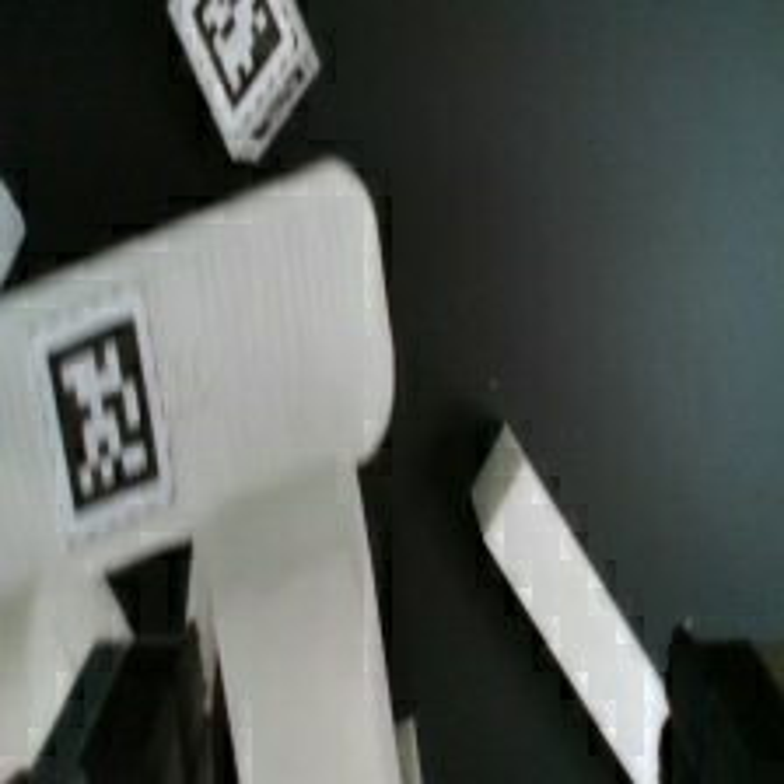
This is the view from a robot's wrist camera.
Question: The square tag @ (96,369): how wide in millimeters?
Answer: 24 millimeters

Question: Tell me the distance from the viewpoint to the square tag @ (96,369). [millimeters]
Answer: 120 millimeters

